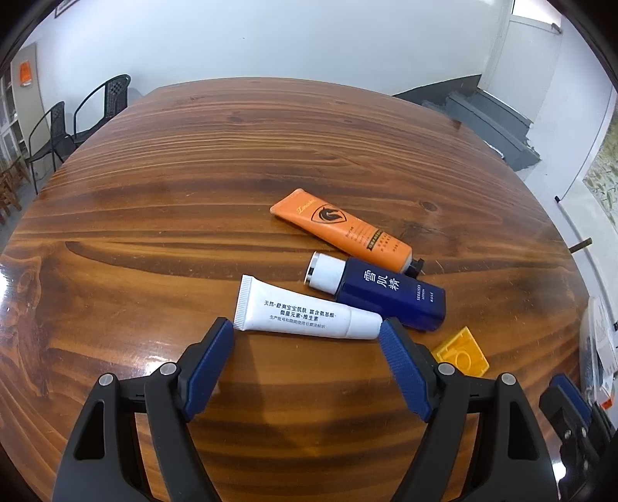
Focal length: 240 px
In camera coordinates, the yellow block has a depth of 10.6 cm.
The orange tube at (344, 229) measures 2.6 cm across.
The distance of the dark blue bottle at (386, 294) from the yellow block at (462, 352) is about 5.9 cm.
